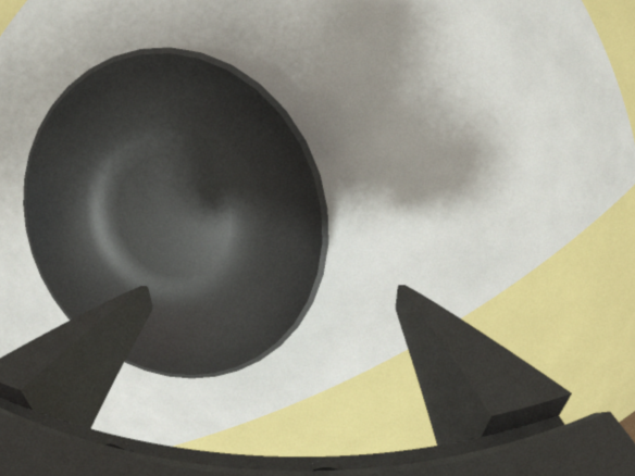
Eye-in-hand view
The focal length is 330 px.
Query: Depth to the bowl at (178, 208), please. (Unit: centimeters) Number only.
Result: 18.0
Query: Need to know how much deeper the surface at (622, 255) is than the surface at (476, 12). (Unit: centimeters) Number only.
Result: 5.2
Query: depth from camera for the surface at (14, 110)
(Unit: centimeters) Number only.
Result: 15.7
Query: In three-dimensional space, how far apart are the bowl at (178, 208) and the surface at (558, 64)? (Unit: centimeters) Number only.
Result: 26.2
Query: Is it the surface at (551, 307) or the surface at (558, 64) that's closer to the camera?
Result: surface at (558, 64)
